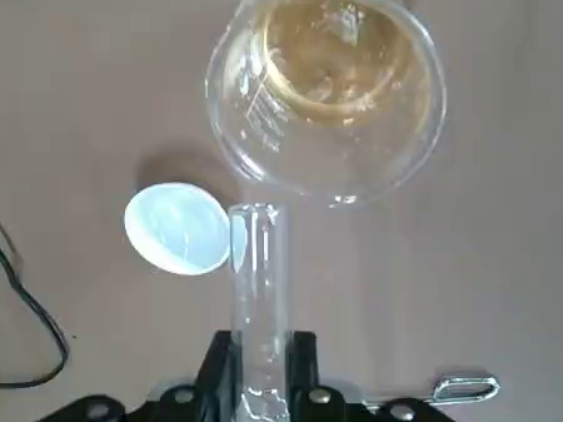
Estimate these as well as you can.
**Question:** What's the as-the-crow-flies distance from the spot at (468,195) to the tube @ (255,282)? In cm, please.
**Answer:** approximately 18.8 centimeters

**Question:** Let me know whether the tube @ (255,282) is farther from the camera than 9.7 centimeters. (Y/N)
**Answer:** Y

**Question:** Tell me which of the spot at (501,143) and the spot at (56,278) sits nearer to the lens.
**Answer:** the spot at (501,143)

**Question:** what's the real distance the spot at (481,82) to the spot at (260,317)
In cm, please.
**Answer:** approximately 17.8 centimeters

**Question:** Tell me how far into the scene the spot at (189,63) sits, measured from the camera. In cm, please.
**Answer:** approximately 25.6 centimeters

